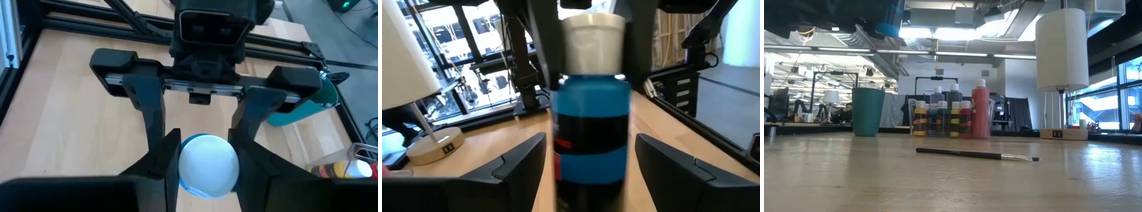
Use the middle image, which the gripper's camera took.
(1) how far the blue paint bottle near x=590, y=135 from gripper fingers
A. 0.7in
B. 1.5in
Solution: B.
